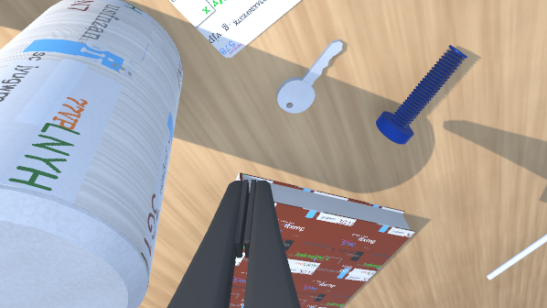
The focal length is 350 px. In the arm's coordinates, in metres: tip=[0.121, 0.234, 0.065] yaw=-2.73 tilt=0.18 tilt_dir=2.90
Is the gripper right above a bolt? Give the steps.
Bolt: pixel (419, 98)
Where the gripper would land: (236, 41)
Offset right in the picture ≈ 0.099 m
Offset up in the picture ≈ -0.033 m
Picture right, in the arm's axes = (cos(yaw), sin(yaw)) = (cos(-2.73), sin(-2.73)) = (-0.916, -0.400)
Picture up, in the arm's axes = (-sin(yaw), cos(yaw)) = (0.400, -0.916)
Move = offset right × picture right + offset up × picture up = 0.099 × (-0.916, -0.400) + (-0.033) × (0.400, -0.916) = (-0.104, -0.009) m
New position = tip + move = (0.121, 0.234) + (-0.104, -0.009) = (0.017, 0.225) m
Length of the move = √((-0.104)² + (-0.009)²) = 0.104 m
Lined up (within 0.02 m)? 0.104 ≥ 0.02, so no
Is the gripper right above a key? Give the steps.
Key: pixel (303, 85)
Where the gripper would land: (236, 41)
Offset right in the picture ≈ 0.034 m
Offset up in the picture ≈ -0.026 m
Picture right, in the arm's axes = (cos(yaw), sin(yaw)) = (cos(-2.73), sin(-2.73)) = (-0.916, -0.400)
Picture up, in the arm's axes = (-sin(yaw), cos(yaw)) = (0.400, -0.916)
Move = offset right × picture right + offset up × picture up = 0.034 × (-0.916, -0.400) + (-0.026) × (0.400, -0.916) = (-0.042, 0.010) m
New position = tip + move = (0.121, 0.234) + (-0.042, 0.010) = (0.079, 0.244) m
Length of the move = √((-0.042)² + 0.010²) = 0.043 m
Lined up (within 0.02 m)? 0.043 ≥ 0.02, so no
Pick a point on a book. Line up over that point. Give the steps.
Book: pixel (327, 243)
Where the gripper would land: (236, 41)
Offset right in the picture ≈ 0.052 m
Offset up in the picture ≈ -0.150 m
Picture right, in the arm's axes = (cos(yaw), sin(yaw)) = (cos(-2.73), sin(-2.73)) = (-0.916, -0.400)
Picture up, in the arm's axes = (-sin(yaw), cos(yaw)) = (0.400, -0.916)
Move = offset right × picture right + offset up × picture up = 0.052 × (-0.916, -0.400) + (-0.150) × (0.400, -0.916) = (-0.108, 0.117) m
New position = tip + move = (0.121, 0.234) + (-0.108, 0.117) = (0.013, 0.351) m
Length of the move = √((-0.108)² + 0.117²) = 0.159 m
Lined up before the move (within 0.02 m)? 0.159 ≥ 0.02, so no
